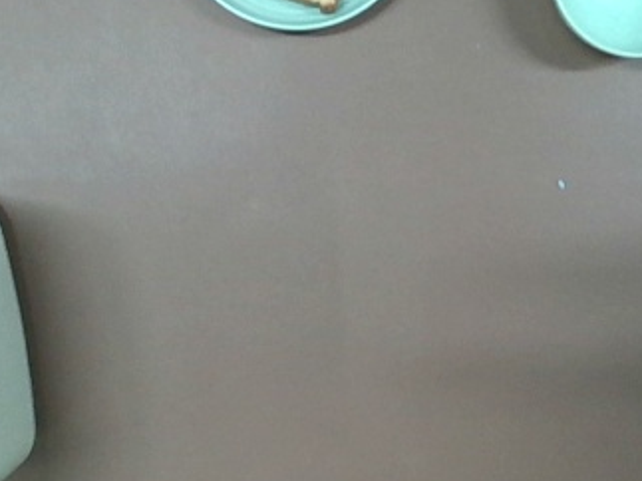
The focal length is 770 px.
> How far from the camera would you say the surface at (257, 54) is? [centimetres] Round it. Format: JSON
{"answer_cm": 64}
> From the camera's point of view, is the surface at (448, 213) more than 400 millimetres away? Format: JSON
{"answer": true}
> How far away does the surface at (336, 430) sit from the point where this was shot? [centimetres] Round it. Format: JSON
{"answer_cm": 67}
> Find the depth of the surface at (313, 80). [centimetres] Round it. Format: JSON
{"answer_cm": 64}
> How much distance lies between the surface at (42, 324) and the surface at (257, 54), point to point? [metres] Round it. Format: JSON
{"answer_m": 0.29}
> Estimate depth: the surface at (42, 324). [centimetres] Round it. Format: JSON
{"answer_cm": 67}
